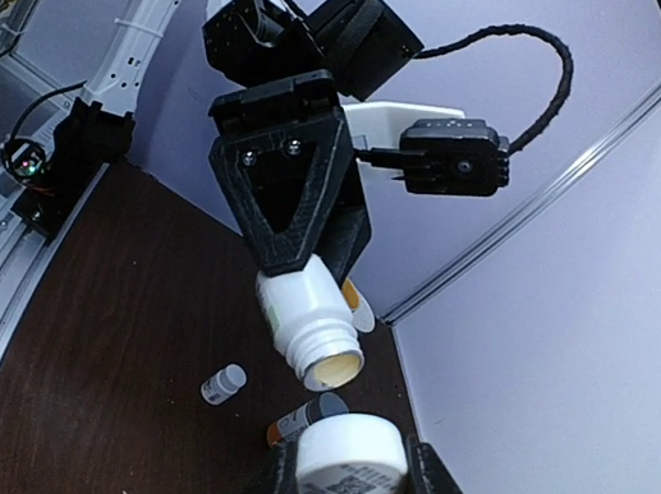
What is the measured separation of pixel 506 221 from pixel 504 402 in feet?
1.334

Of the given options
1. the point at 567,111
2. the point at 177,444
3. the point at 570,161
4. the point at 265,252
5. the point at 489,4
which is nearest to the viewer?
the point at 265,252

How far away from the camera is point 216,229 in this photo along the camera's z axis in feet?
2.469

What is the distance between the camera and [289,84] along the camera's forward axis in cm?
20.1

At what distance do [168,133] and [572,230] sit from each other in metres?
0.808

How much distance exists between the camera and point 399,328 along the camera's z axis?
3.382 feet

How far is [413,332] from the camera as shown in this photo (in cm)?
99.2

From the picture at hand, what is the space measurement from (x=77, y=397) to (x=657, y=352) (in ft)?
2.655

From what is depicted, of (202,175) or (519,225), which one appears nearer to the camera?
(202,175)

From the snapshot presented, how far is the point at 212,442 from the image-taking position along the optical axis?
1.533 ft

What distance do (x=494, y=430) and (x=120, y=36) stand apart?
84.0 centimetres

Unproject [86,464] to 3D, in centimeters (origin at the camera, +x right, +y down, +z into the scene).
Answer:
(-23.5, 21.0, 33.7)

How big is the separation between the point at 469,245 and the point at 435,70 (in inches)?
16.89

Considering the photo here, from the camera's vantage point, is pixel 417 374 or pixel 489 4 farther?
pixel 417 374

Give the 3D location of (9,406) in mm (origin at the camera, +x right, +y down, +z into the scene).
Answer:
(-301, 152, 312)

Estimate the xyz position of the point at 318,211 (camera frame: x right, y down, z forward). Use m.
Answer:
(-0.004, -0.014, 0.169)

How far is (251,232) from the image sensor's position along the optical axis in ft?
0.550

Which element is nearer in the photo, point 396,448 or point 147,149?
point 396,448

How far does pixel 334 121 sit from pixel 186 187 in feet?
2.107

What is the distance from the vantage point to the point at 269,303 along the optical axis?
155mm

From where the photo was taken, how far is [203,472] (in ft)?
1.406

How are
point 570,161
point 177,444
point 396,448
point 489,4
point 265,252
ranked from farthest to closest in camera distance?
point 570,161
point 489,4
point 177,444
point 265,252
point 396,448

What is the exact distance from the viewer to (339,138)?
7.30 inches
